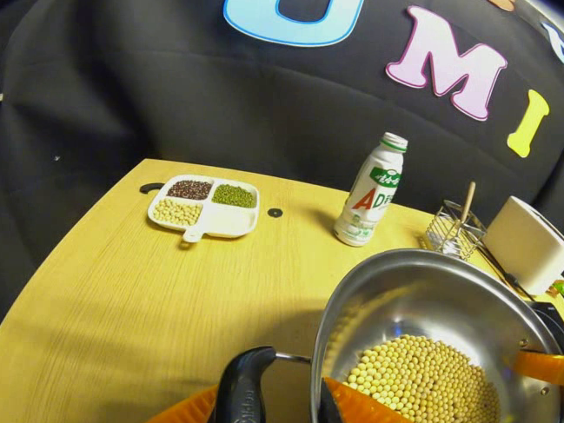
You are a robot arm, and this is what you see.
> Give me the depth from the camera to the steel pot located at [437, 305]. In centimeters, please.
23.2 cm
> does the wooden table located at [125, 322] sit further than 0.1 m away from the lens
Yes
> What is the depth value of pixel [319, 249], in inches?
16.3 in
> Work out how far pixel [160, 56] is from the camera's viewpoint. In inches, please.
17.9 in
